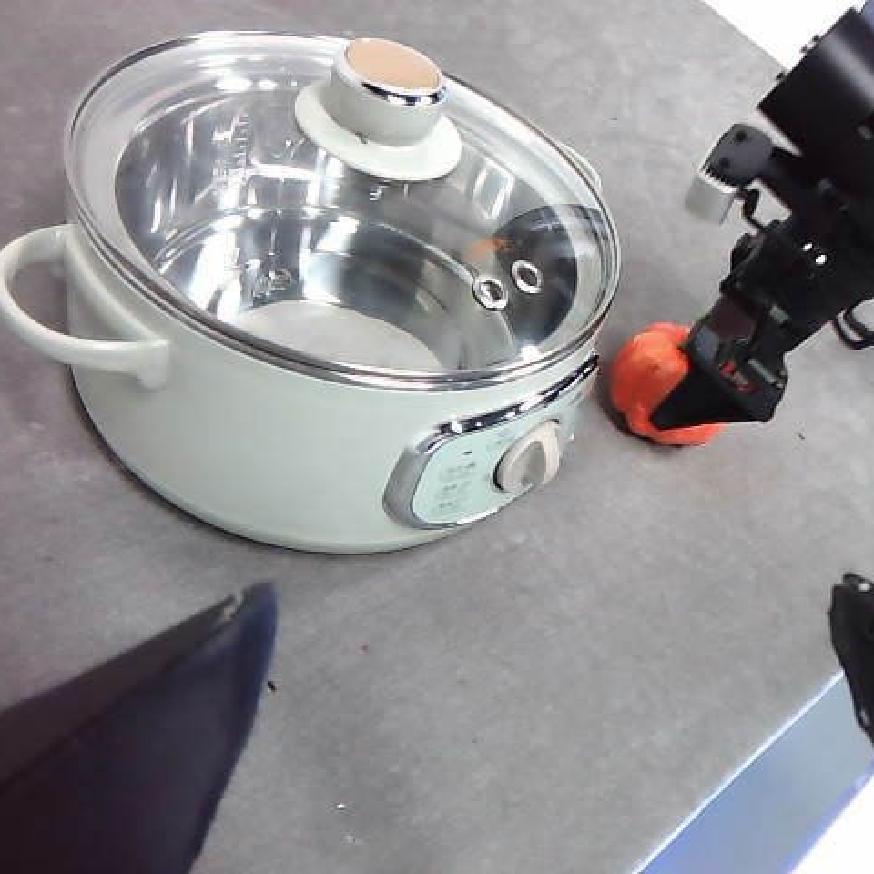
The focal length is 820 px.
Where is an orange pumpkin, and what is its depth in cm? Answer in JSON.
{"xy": [650, 365], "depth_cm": 50.2}
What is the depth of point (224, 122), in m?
0.400
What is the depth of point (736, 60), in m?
1.034
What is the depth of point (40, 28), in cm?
59.9
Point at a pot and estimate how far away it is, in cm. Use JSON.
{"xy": [339, 272], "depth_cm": 49.2}
